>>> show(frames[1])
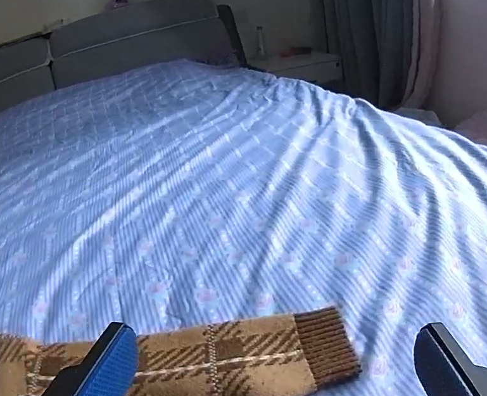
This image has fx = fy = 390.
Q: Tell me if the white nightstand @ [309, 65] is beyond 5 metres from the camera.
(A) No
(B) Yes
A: A
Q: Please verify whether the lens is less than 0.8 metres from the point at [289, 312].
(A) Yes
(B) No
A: A
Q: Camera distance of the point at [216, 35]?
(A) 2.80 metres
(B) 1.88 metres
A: B
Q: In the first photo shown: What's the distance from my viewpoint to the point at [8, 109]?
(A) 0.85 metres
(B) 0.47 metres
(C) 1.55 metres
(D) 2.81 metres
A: C
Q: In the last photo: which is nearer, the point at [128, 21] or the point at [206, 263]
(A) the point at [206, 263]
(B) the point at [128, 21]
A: A
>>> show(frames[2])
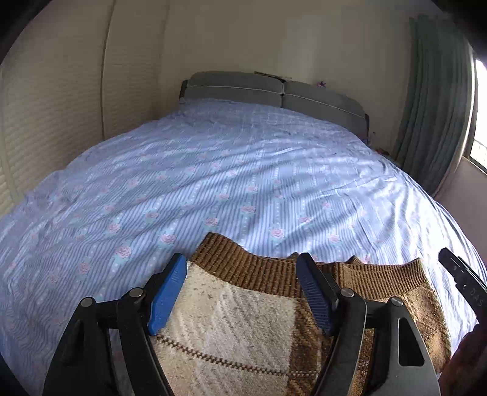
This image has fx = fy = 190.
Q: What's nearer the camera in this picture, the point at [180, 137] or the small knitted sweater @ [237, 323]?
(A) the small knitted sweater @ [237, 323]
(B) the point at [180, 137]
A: A
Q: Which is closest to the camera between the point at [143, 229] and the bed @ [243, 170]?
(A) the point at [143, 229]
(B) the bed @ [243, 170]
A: A
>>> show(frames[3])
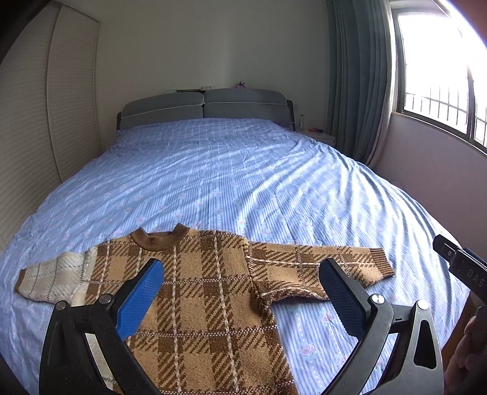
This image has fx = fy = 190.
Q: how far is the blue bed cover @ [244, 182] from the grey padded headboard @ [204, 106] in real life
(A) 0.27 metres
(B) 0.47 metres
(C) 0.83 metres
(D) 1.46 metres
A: D
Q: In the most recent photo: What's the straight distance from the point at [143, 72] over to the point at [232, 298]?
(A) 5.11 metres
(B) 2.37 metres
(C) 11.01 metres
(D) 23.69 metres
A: B
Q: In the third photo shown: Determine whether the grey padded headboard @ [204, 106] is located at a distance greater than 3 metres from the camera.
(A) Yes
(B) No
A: B
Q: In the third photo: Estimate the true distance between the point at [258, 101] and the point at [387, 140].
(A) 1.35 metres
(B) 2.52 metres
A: A
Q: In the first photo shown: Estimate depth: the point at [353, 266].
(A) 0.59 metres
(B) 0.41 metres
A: B
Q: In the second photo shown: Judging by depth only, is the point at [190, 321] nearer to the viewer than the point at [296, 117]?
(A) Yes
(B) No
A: A
